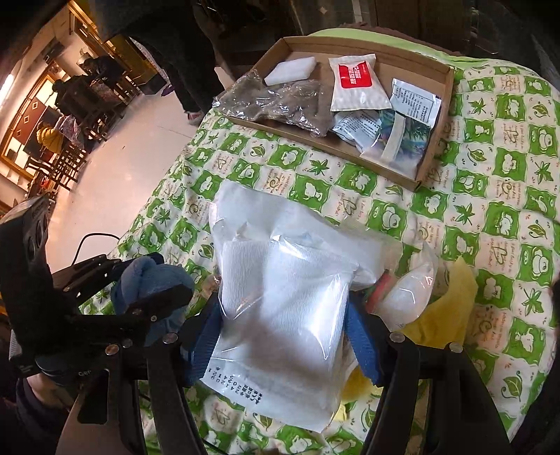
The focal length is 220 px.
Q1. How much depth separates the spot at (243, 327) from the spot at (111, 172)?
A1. 51.2 in

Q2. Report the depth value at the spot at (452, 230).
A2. 7.1 in

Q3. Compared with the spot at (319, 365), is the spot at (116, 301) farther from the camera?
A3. Yes

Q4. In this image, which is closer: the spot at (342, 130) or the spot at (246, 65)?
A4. The spot at (342, 130)

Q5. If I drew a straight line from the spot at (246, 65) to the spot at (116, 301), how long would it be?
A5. 70.3 in

